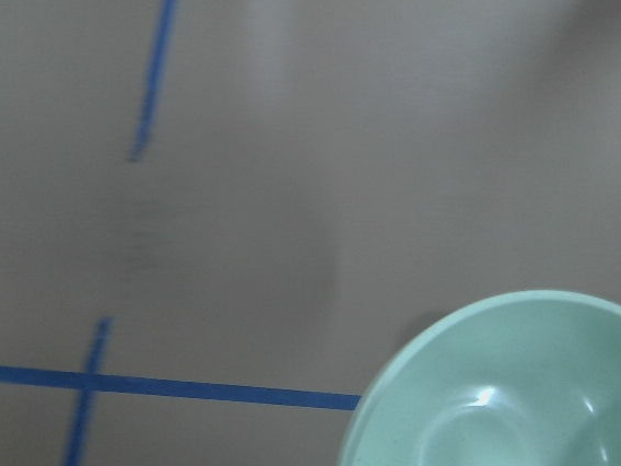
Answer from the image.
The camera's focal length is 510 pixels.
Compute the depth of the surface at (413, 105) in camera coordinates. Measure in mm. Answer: About 390 mm.
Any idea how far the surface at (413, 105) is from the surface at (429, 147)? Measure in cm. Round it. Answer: About 3 cm.
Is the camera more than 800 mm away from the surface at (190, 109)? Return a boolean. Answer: False
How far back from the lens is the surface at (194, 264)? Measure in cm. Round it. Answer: About 33 cm.
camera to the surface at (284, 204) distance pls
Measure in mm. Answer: About 355 mm.
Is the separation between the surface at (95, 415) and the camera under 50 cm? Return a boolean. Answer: True
